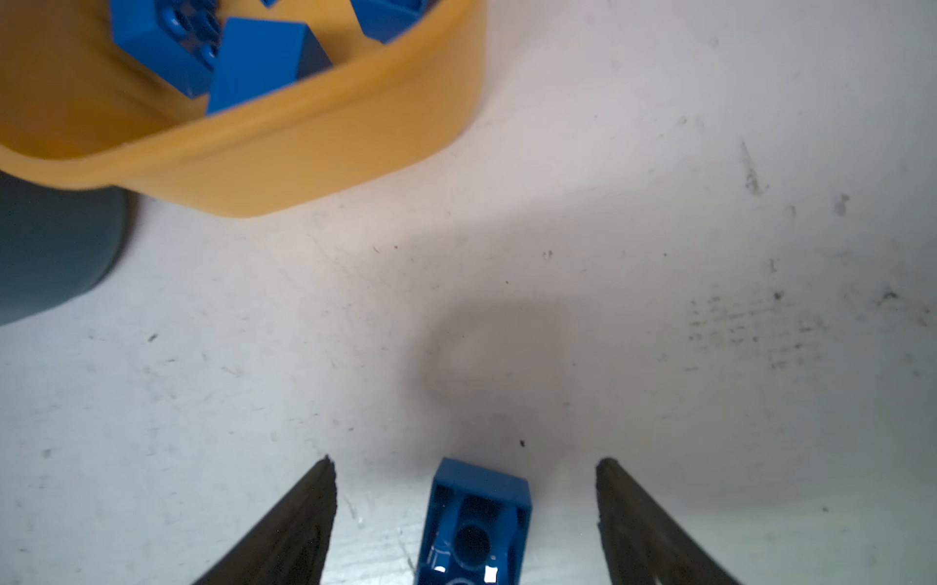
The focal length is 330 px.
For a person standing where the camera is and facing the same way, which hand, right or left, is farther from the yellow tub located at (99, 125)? Right
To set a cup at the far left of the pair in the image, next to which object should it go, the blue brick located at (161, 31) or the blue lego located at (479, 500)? The blue brick
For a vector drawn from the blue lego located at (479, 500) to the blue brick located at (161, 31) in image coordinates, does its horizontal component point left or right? Left
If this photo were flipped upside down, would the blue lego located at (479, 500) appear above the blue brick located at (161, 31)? Yes
